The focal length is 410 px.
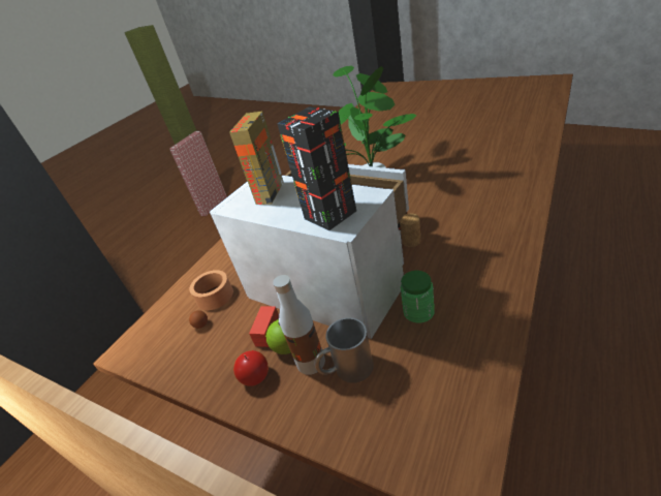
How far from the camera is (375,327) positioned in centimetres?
87.6

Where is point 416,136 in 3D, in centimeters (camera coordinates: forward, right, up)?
(158.3, 33.0, 42.5)

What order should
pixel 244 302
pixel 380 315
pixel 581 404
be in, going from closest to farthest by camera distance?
pixel 380 315
pixel 244 302
pixel 581 404

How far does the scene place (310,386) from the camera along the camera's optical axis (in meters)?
0.807

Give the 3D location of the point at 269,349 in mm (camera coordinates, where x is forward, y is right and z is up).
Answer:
(901, -134, -222)

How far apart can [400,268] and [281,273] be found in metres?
0.266

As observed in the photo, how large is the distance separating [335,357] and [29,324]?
4.875ft

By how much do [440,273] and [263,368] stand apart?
1.516ft

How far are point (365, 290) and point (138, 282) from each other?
199.4cm

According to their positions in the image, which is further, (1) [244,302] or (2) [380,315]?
(1) [244,302]

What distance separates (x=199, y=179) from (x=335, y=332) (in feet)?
7.339

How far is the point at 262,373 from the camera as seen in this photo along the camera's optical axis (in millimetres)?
810

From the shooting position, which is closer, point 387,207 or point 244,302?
point 387,207

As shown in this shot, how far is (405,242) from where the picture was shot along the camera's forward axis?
1078 millimetres

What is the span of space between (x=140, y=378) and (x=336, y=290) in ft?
1.576

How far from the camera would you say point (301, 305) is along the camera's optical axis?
0.749 metres

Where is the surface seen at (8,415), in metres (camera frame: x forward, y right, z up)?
(1.615, -1.257, -0.656)

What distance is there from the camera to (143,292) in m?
2.316

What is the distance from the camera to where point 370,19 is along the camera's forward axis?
2.338m

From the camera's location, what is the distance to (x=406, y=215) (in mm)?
1069

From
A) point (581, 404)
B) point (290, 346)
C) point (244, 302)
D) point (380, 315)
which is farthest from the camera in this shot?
point (581, 404)

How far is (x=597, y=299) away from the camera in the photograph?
5.535 ft
